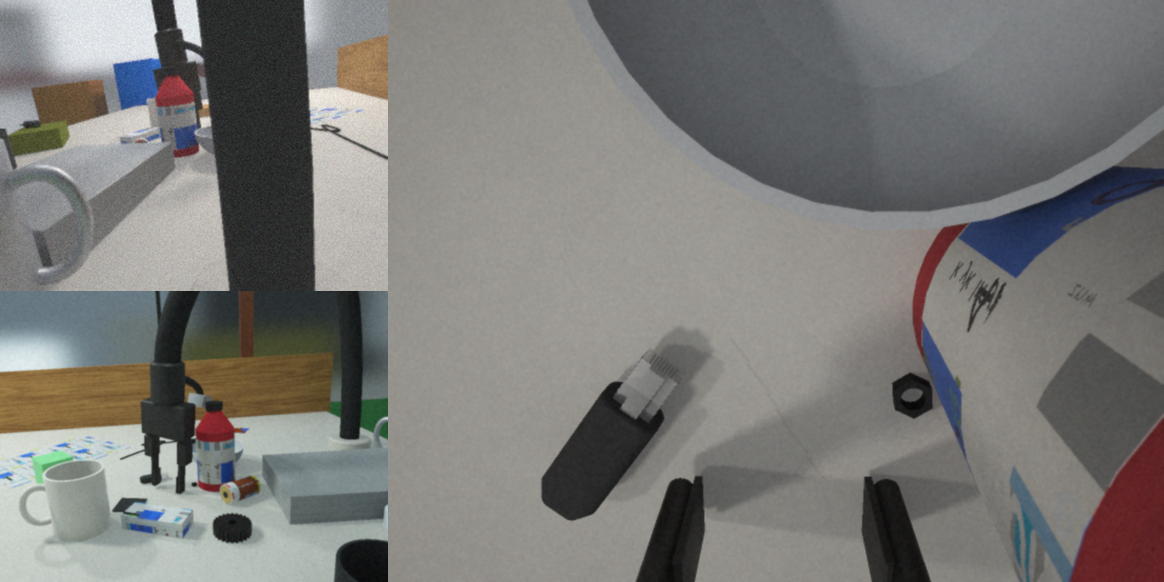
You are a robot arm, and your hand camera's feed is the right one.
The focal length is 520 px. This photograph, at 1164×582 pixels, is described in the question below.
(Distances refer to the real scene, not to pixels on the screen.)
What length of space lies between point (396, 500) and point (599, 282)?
10.5 centimetres

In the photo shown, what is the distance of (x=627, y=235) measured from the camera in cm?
13.7

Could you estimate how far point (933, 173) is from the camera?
0.102m

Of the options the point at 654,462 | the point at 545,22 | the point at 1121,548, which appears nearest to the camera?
the point at 1121,548

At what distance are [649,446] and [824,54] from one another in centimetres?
11.5

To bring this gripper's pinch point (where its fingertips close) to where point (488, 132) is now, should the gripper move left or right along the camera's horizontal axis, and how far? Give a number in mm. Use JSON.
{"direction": "left", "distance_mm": 76}

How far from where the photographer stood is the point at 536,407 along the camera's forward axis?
154 millimetres

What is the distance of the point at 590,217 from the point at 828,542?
115 millimetres

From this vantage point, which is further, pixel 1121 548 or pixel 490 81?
pixel 490 81

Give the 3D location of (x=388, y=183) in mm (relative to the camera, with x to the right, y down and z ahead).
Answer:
(-104, -29, 140)

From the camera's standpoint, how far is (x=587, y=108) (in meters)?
0.130

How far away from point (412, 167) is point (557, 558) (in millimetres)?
125

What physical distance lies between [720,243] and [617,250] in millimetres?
28

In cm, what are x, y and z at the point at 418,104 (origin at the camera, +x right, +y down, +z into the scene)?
(-9.1, -4.8, 13.4)

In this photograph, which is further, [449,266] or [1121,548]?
[449,266]

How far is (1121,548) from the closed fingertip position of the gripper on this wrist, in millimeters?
120

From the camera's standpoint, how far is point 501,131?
0.437 ft

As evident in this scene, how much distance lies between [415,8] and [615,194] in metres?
0.064

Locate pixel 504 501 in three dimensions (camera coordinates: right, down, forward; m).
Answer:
(-0.085, 0.066, 0.164)

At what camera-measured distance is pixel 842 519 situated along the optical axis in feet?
0.501

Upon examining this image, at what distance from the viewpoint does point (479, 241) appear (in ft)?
0.465

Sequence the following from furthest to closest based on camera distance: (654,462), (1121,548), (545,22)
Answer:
(654,462) → (545,22) → (1121,548)

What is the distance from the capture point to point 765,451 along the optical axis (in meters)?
0.149

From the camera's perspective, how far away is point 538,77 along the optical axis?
129 mm

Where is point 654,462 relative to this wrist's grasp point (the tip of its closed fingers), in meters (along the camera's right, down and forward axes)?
(-0.038, -0.010, 0.005)
